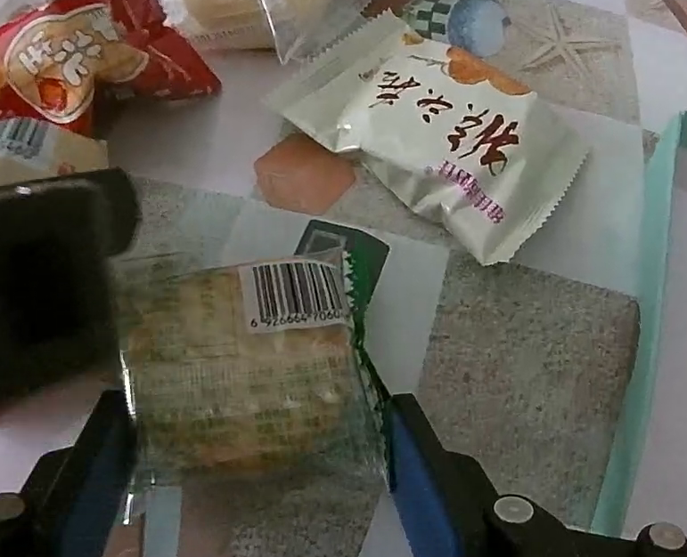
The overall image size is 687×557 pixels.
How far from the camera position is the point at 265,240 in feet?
0.512

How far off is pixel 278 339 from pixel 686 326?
0.116 metres

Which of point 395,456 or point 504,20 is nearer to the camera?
point 395,456

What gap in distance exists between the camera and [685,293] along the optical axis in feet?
0.462

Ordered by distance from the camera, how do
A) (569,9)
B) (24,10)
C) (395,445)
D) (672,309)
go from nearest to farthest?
1. (395,445)
2. (672,309)
3. (569,9)
4. (24,10)

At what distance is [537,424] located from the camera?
0.130 metres

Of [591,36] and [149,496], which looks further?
[591,36]

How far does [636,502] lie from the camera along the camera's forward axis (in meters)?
0.116

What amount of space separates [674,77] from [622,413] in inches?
5.47

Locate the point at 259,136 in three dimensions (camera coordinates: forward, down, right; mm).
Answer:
(174, -47, -27)

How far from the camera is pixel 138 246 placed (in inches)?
6.15

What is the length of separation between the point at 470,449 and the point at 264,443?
2.08 inches

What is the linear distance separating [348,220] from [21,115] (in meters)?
0.107

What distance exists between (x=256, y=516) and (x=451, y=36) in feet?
0.580

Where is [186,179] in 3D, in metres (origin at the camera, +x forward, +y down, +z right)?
(0.167, -0.032, -0.049)

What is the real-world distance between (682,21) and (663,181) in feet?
0.447

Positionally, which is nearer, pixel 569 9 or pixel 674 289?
pixel 674 289

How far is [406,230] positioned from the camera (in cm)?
15.7

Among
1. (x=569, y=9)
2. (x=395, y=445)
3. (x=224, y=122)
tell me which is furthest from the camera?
(x=569, y=9)

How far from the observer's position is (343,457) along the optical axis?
11.6 centimetres

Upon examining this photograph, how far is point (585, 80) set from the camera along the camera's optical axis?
0.182m

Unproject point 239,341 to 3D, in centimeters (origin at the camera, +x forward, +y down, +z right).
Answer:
(11.4, 1.3, -2.2)

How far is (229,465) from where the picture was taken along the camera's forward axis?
10.5 cm
